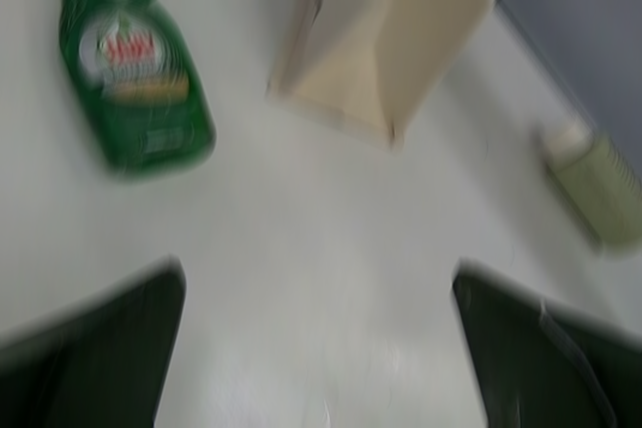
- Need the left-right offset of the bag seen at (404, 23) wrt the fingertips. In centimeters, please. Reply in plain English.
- Roughly 6 centimeters to the right.
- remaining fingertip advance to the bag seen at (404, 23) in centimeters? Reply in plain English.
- Roughly 28 centimeters.
